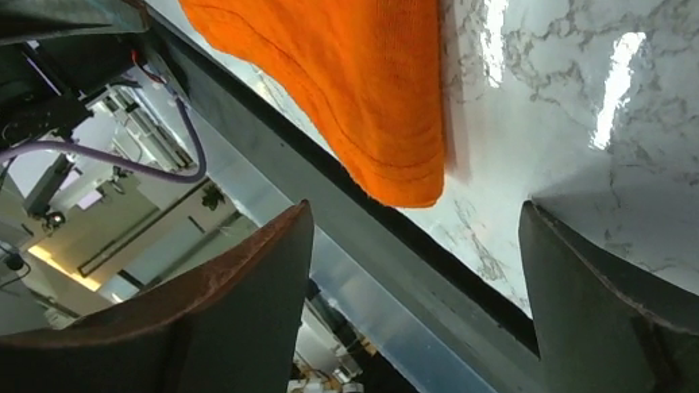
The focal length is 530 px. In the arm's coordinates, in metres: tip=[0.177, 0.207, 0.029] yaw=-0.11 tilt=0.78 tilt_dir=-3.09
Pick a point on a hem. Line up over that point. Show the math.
Hem: pixel (398, 161)
Spot straight below the gripper: (470, 163)
Offset right in the picture ≈ -0.011 m
Offset up in the picture ≈ 0.010 m
Picture right, in the arm's axes = (cos(yaw), sin(yaw)) = (cos(-0.11), sin(-0.11)) = (0.994, -0.110)
Picture up, in the arm's axes = (-sin(yaw), cos(yaw)) = (0.110, 0.994)
Move = offset right * picture right + offset up * picture up = -0.011 * (0.994, -0.110) + 0.010 * (0.110, 0.994) = (-0.010, 0.011) m
Goal = tip + move = (0.177, 0.207) + (-0.010, 0.011) = (0.167, 0.218) m
Distance to move = sqrt((-0.010)^2 + 0.011^2) = 0.015 m
Lined up before moving (within 0.02 m)? 0.015 < 0.02, so yes
